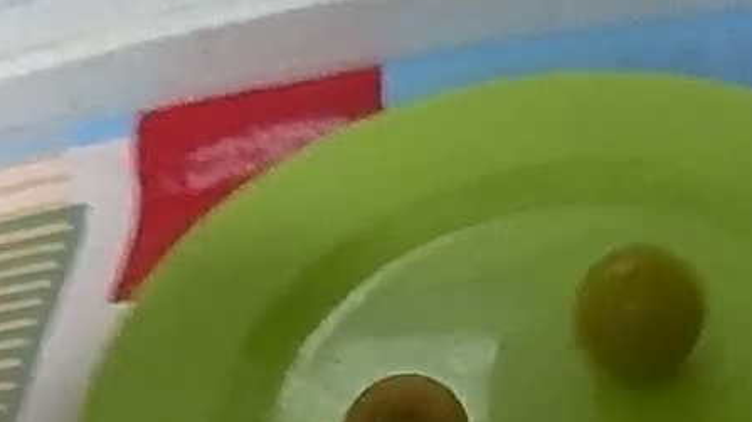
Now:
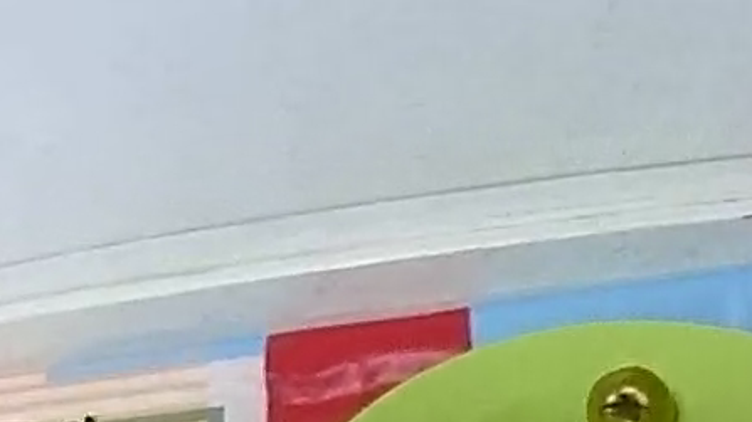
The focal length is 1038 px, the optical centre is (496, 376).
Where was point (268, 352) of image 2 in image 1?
[140, 133]
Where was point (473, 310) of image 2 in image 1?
[387, 67]
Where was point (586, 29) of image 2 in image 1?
out of view
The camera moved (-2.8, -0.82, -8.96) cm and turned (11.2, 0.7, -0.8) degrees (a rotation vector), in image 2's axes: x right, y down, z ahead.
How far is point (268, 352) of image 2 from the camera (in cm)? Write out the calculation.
Match in image 1: (140, 133)
Lens distortion: too large to triangulate
Estimated depth ≈ 42.5 cm
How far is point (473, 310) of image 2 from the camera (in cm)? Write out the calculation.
Match in image 1: (387, 67)
Lens distortion: too large to triangulate
Estimated depth ≈ 42.1 cm
